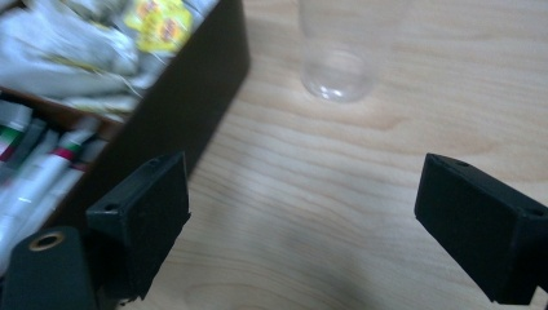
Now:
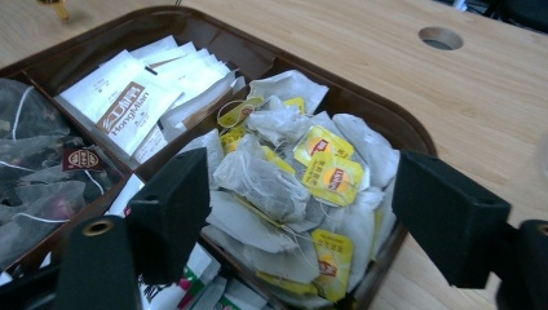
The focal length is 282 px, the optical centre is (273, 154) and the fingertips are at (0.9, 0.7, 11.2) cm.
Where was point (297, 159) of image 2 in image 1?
[131, 27]
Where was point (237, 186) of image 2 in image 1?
[45, 45]
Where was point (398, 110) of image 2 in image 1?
out of view
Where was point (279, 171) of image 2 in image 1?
[98, 28]
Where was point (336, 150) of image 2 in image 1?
[164, 5]
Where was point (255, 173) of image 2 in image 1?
[62, 29]
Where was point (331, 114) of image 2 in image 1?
out of view
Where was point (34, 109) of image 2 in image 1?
out of view
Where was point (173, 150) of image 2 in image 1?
out of view
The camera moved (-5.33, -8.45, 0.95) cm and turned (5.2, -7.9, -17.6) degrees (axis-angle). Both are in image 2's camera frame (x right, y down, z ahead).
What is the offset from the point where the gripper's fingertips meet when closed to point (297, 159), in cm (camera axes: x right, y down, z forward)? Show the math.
Same point in image 1: (131, 27)
Lens distortion: small
With the camera's turn undone = (131, 27) rotated by (-5.2, 7.9, 17.6) degrees = (217, 34)
Parallax in y = 34 - 159 = -125 px
Pixels from centre = 34 - 154 = -120 px
Depth = (focal length × move down - pixels from centre × move ahead) / parallax = (282 × (-8.45) - (-120) × 0.95) / (-125) = (-2382.9 - (-114)) / (-125) = -2268.9 / (-125) = 18.2 cm
Right of the camera = (x - centre x) × depth / focal length = (297 - 273) × 18.2 / 282 = 1.5 cm
Down from the camera = (y - centre y) × depth / focal length = (159 - 154) × 18.2 / 282 = 0.3 cm
From the fingertips = (right, down, depth) - fingertips = (1.5, 0.3, 18.2) - (0.9, 0.7, 11.2) = (0.6, -0.4, 7.0) cm
Between the fingers? no
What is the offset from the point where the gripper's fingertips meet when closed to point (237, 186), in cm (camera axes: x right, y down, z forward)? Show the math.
Same point in image 1: (45, 45)
Lens distortion: small
With the camera's turn undone = (45, 45) rotated by (-5.2, 7.9, 17.6) degrees = (143, 31)
Parallax in y = 31 - 186 = -155 px
Pixels from centre = 31 - 154 = -123 px
Depth = (focal length × move down - pixels from centre × move ahead) / parallax = (282 × (-8.45) - (-123) × 0.95) / (-155) = (-2382.9 - (-116.85)) / (-155) = -2266.05 / (-155) = 14.6 cm
Right of the camera = (x - centre x) × depth / focal length = (237 - 273) × 14.6 / 282 = -1.9 cm
Down from the camera = (y - centre y) × depth / focal length = (186 - 154) × 14.6 / 282 = 1.7 cm
From the fingertips = (right, down, depth) - fingertips = (-1.9, 1.7, 14.6) - (0.9, 0.7, 11.2) = (-2.8, 1.0, 3.4) cm
Between the fingers? no
